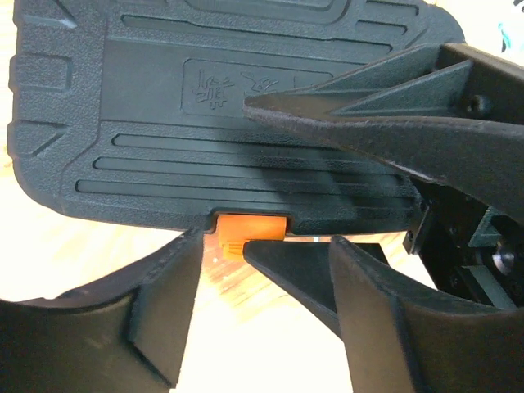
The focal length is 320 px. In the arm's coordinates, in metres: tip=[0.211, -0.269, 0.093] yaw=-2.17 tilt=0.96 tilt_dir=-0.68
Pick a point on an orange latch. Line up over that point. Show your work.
Orange latch: pixel (237, 229)
Where the gripper would land: (260, 237)
Offset right in the image ≈ -0.012 m
Offset up in the image ≈ 0.004 m
Image right, in the arm's axes = (cos(yaw), sin(yaw)) = (cos(-2.17), sin(-2.17)) = (-0.564, -0.826)
Image up, in the arm's axes = (-sin(yaw), cos(yaw)) = (0.826, -0.564)
Move = offset right · image right + offset up · image up = -0.012 · (-0.564, -0.826) + 0.004 · (0.826, -0.564) = (0.010, 0.008) m
Target = tip + move = (0.211, -0.269) + (0.010, 0.008) = (0.221, -0.261) m
Length of the move = √(0.010² + 0.008²) = 0.013 m
Lined up before the move (within 0.02 m)? 0.013 < 0.02, so yes
